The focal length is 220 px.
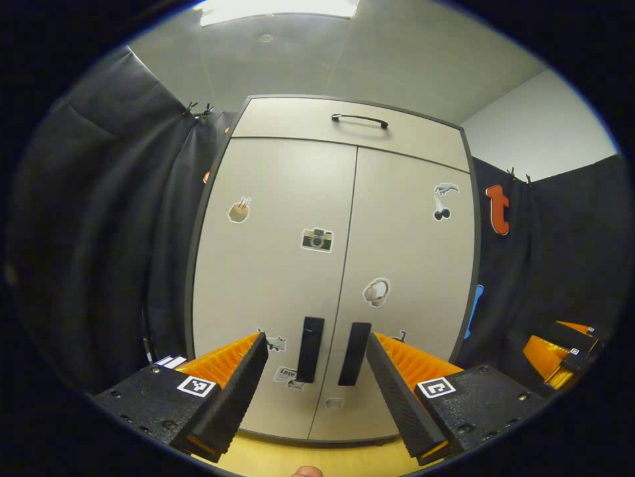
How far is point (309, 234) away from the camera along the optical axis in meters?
0.320

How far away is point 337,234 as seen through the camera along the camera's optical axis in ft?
1.045

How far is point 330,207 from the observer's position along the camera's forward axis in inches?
12.81

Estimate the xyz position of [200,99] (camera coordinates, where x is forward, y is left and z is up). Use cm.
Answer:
(73.7, 60.9, 82.3)

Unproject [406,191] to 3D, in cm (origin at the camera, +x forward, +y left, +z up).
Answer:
(32.5, -14.9, 8.9)

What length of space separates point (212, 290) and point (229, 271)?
0.050 m

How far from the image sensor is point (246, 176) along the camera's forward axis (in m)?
0.339

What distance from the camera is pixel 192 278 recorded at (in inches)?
12.39

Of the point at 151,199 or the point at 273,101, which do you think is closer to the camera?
the point at 273,101

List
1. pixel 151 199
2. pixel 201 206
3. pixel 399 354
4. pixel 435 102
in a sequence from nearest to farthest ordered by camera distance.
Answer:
pixel 399 354, pixel 201 206, pixel 151 199, pixel 435 102

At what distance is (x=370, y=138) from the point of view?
0.346 meters

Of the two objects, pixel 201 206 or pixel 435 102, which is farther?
pixel 435 102

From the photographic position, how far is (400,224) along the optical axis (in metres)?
0.317

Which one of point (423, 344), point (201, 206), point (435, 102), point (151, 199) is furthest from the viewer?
point (435, 102)

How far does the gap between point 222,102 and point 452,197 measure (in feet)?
3.605

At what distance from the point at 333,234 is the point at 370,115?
292 millimetres

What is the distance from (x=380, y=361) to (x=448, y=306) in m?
0.263

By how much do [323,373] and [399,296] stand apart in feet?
0.635

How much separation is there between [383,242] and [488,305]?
2.044 feet

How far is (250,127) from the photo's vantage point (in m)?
0.357

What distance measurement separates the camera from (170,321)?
58.4 cm

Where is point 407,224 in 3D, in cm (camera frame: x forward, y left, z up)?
(31.7, -14.3, 2.5)

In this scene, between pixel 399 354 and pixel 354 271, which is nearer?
pixel 399 354
